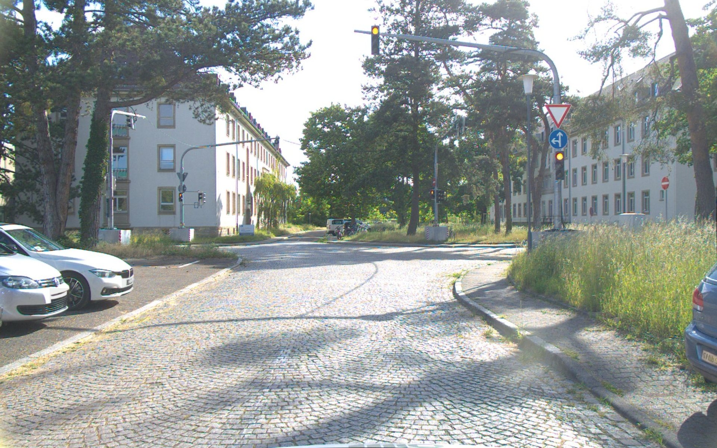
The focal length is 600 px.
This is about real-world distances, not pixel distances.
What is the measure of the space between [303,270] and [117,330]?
10.1 metres

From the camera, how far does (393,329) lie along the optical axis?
28.7 ft

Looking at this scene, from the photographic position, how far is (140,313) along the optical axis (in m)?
11.0

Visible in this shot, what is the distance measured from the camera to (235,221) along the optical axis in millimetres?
60376

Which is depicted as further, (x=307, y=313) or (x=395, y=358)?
(x=307, y=313)

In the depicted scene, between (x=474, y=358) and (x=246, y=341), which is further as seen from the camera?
(x=246, y=341)

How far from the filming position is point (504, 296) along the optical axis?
11950 millimetres

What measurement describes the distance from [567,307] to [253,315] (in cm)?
522

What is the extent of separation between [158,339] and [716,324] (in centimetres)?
653

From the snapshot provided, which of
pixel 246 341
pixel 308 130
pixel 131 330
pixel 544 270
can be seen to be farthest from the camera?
pixel 308 130

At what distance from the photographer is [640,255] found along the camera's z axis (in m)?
9.21

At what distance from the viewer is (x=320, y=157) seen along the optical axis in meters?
59.1

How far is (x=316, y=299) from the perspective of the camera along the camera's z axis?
11945mm

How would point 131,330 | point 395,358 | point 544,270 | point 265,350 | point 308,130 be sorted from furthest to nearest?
point 308,130 → point 544,270 → point 131,330 → point 265,350 → point 395,358

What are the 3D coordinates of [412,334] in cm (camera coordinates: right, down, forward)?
(66, 151, 837)

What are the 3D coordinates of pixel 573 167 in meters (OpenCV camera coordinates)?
(26.49, -6.43, 76.27)

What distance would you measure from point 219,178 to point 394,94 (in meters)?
17.7

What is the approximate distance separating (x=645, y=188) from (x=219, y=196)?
40.2 meters

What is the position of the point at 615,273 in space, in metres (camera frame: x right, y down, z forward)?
(3.94, 0.79, 9.44)

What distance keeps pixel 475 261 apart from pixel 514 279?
9.21 metres

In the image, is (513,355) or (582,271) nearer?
(513,355)

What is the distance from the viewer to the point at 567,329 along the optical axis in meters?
8.14

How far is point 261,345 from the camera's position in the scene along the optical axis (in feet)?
24.6
